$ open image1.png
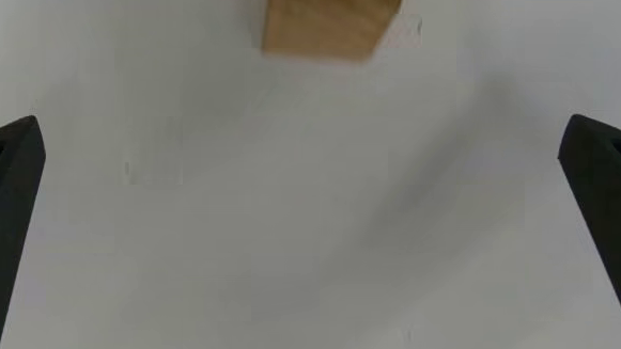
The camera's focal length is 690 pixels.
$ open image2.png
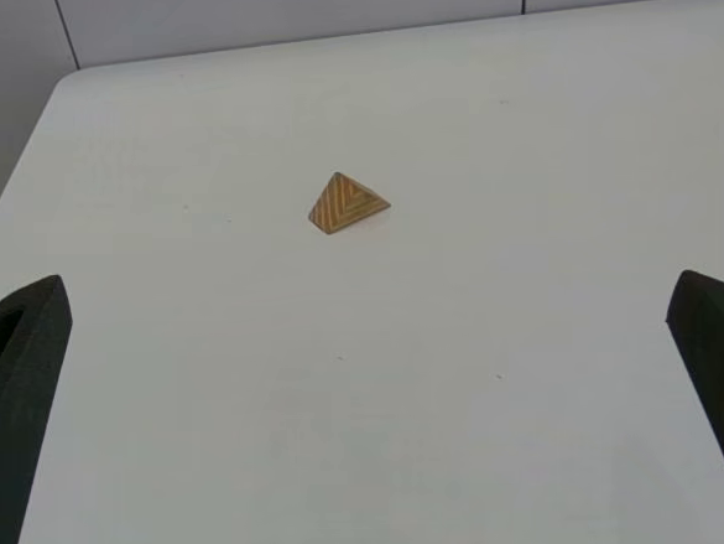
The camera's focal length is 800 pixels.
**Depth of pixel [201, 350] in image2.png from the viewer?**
421 mm

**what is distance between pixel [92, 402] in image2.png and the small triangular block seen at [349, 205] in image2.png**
198 mm

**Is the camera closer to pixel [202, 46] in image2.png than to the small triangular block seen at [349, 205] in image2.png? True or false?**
false

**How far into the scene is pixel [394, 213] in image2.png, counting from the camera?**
504 mm

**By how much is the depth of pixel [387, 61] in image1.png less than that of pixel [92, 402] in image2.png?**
232 mm

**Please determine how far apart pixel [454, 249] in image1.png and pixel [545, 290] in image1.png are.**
33 mm

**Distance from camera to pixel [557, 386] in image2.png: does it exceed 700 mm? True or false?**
false

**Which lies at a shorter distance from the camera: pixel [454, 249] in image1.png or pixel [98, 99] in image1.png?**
pixel [98, 99] in image1.png

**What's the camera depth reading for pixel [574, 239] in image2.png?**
470 mm

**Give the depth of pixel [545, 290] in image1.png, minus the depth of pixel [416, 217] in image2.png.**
-288 mm

